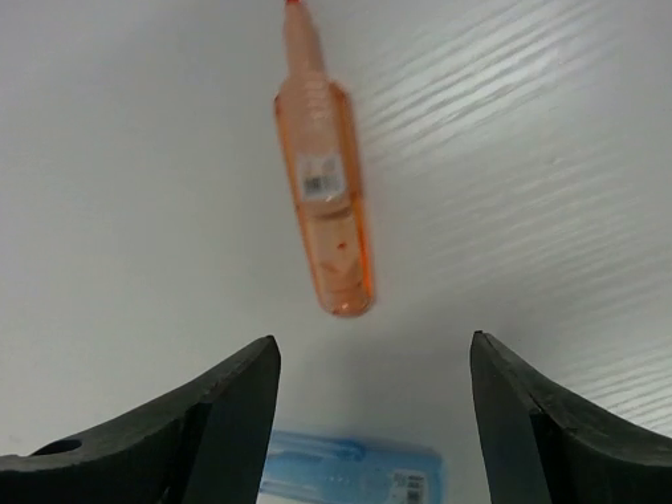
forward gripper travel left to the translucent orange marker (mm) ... 83
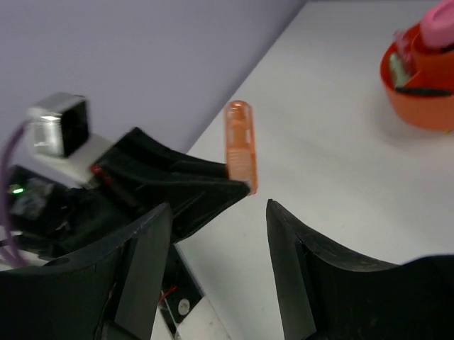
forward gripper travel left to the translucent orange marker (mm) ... 92
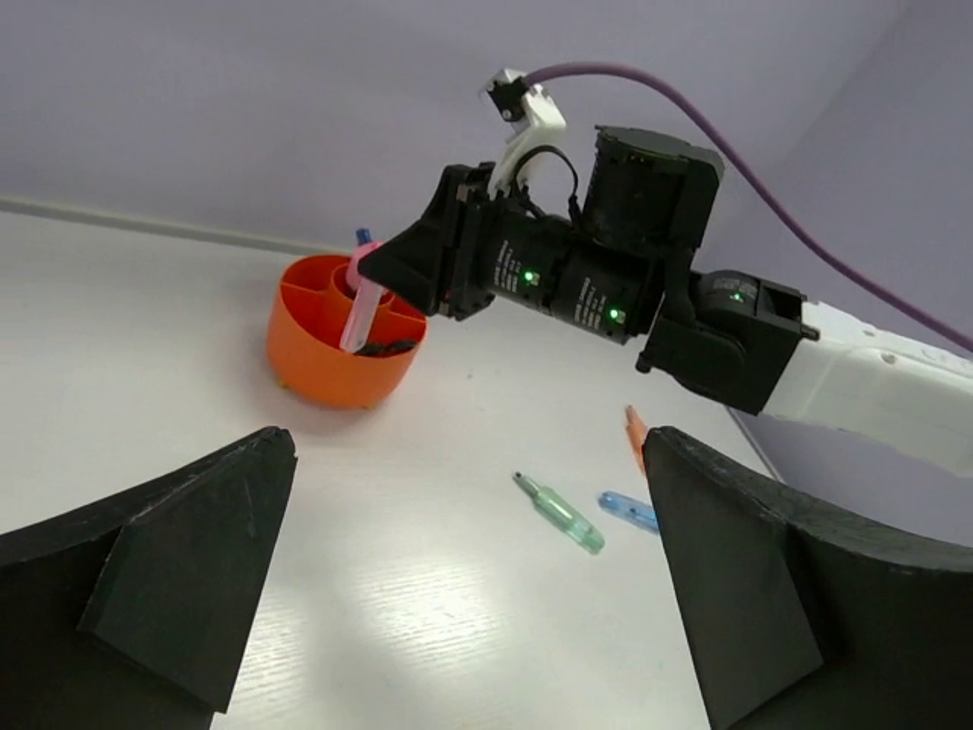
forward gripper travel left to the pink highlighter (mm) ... 244
